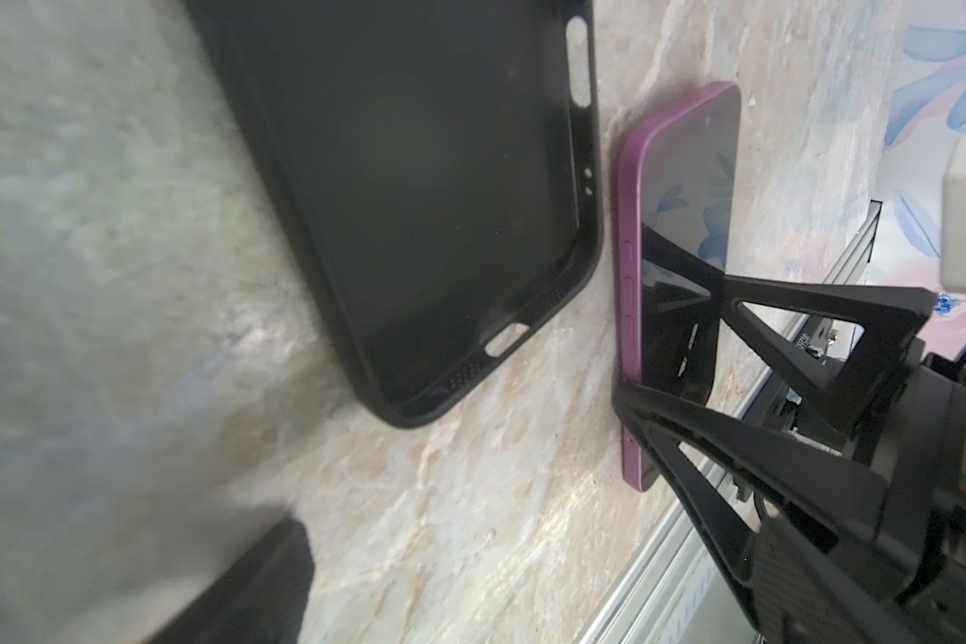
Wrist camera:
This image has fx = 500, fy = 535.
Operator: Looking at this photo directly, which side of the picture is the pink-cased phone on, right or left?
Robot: right
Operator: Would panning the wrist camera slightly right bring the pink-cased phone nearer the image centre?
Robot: yes
